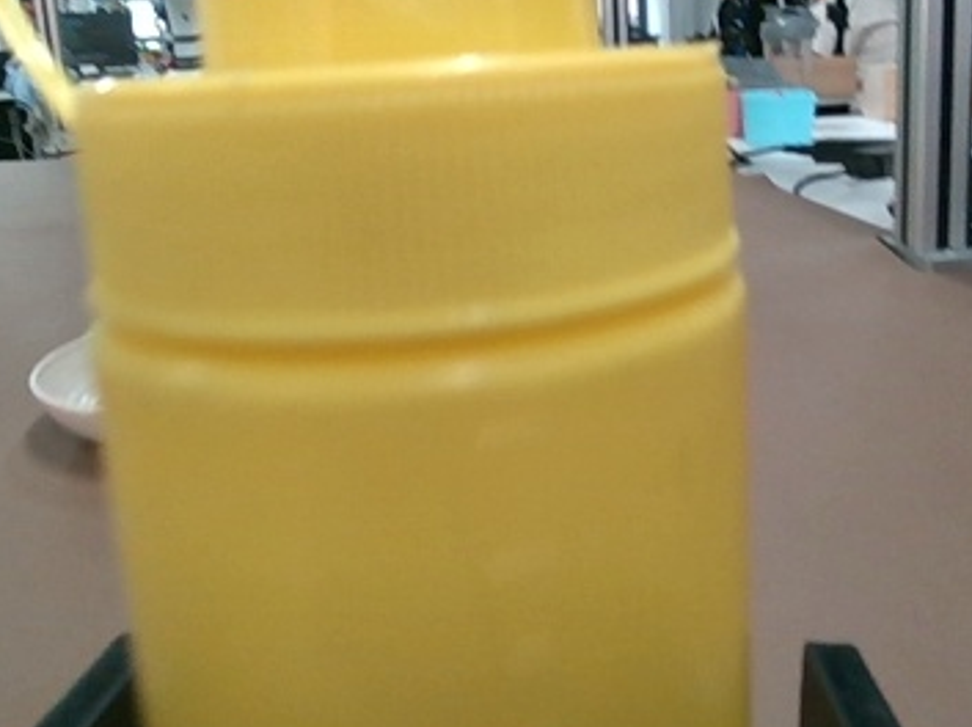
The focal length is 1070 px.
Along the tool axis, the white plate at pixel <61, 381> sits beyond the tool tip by 333 millimetres.
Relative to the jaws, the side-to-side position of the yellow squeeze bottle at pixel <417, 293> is 1 millimetre to the left.
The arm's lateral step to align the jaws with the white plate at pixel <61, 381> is 223 millimetres to the left.
